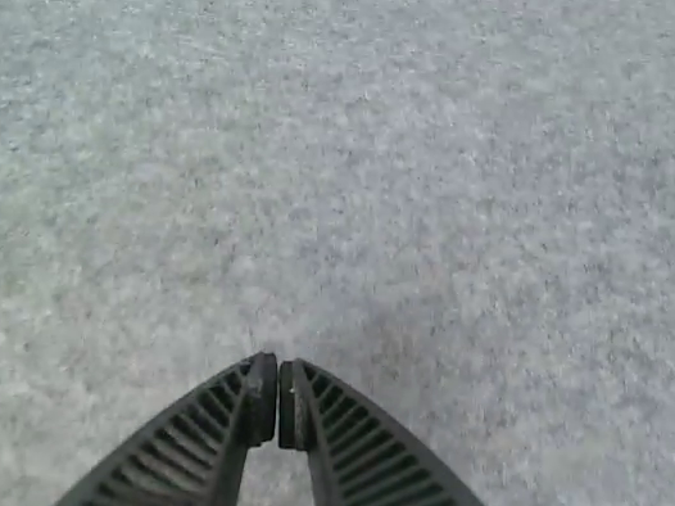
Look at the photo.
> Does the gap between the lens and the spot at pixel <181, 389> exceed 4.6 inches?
yes
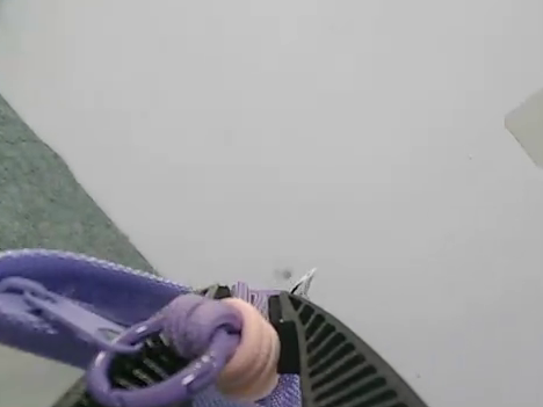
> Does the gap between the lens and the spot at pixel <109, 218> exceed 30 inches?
no
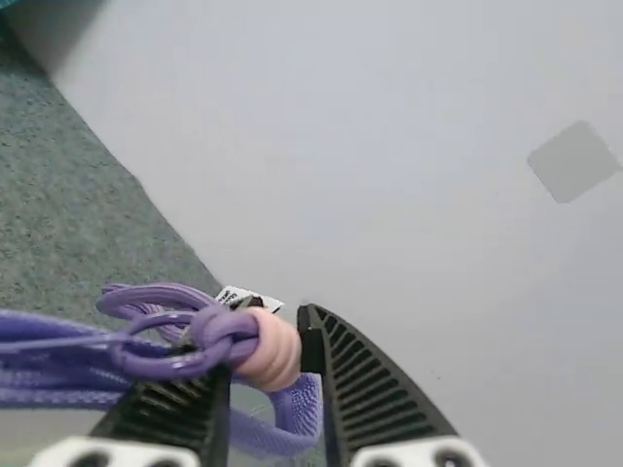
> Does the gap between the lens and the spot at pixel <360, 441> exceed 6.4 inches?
no
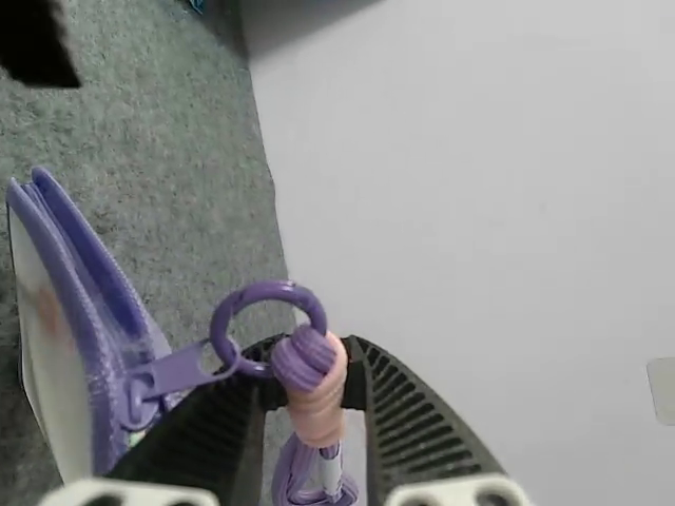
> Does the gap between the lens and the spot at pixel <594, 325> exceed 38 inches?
no
